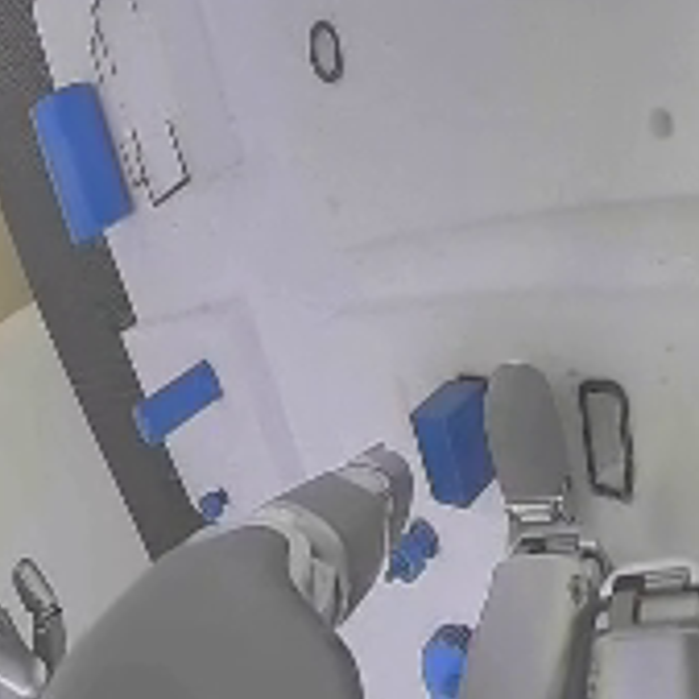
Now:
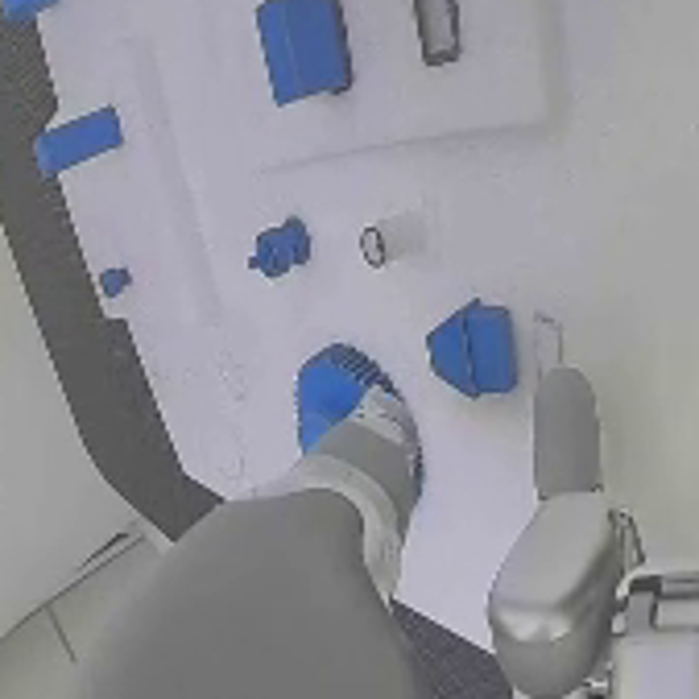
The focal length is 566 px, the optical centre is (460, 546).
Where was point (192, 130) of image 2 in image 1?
[304, 408]
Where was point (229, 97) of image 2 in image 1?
[352, 405]
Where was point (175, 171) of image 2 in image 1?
[285, 438]
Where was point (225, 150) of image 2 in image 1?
[344, 442]
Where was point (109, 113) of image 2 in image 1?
[205, 369]
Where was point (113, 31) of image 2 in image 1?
[201, 279]
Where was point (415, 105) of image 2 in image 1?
[577, 518]
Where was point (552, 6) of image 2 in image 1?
out of view
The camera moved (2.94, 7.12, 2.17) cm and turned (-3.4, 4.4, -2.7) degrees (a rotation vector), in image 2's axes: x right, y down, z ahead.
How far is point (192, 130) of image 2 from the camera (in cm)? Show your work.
Same point in image 1: (304, 408)
Lens distortion: too large to triangulate
Depth by eye ≈ 18.3 cm
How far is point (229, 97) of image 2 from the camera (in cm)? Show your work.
Same point in image 1: (352, 405)
Lens distortion: too large to triangulate
Depth by eye ≈ 16.1 cm
